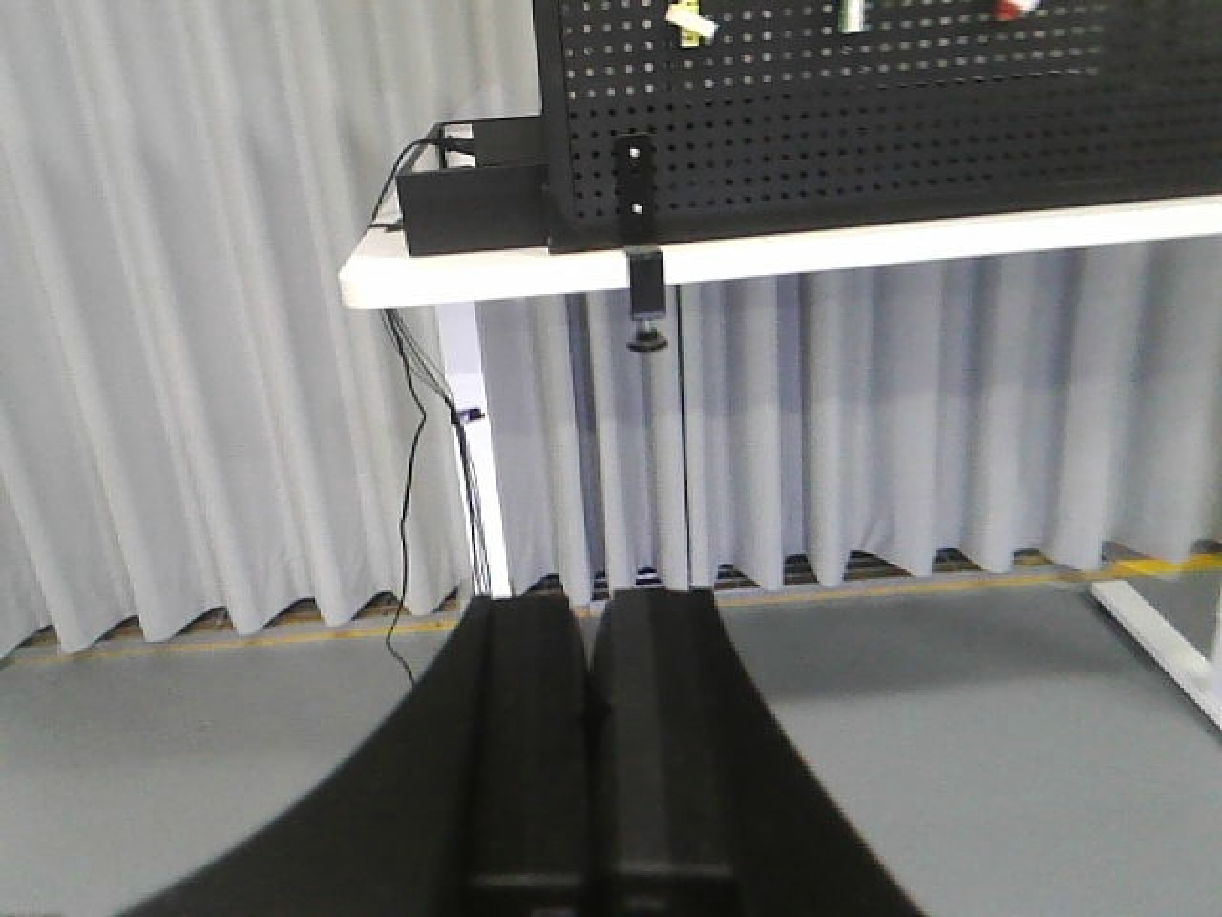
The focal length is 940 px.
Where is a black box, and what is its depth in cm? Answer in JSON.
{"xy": [485, 205], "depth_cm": 82.2}
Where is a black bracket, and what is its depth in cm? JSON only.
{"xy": [634, 148], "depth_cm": 77.7}
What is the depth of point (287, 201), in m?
1.51
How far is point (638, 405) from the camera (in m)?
1.62
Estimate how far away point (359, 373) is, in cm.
160.3
